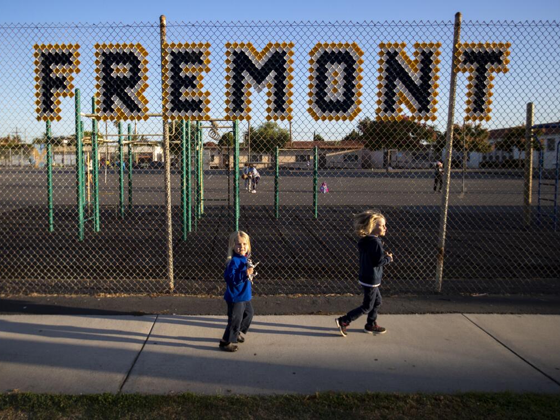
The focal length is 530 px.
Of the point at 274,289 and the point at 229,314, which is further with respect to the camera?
the point at 274,289

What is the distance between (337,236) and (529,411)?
7.84 m

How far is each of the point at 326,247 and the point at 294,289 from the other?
339cm

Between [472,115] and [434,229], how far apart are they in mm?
6827

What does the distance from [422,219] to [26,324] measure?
11.3 m

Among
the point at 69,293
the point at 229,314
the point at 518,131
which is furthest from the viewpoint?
the point at 518,131

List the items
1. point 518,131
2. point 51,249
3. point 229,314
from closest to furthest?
point 229,314 < point 51,249 < point 518,131

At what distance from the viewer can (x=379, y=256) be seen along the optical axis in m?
4.75

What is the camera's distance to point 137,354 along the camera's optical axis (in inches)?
172

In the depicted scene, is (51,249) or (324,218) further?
(324,218)

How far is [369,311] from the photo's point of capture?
16.1ft

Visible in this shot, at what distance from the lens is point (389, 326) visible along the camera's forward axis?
5.16 metres

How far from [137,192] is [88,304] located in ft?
62.1

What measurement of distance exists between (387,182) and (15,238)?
27.3 metres

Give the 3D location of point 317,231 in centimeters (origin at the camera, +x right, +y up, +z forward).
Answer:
(85, -48, 1207)

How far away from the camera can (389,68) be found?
5.88 metres

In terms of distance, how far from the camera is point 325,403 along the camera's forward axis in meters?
3.54

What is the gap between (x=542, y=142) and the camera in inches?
519

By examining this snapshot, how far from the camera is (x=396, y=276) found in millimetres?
7423

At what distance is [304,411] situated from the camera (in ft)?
11.2

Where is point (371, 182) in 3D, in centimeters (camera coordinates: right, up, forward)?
(592, 181, 3447)

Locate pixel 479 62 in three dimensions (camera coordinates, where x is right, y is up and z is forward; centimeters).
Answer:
(215, 159, 580)

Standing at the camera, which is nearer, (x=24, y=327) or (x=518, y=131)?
(x=24, y=327)
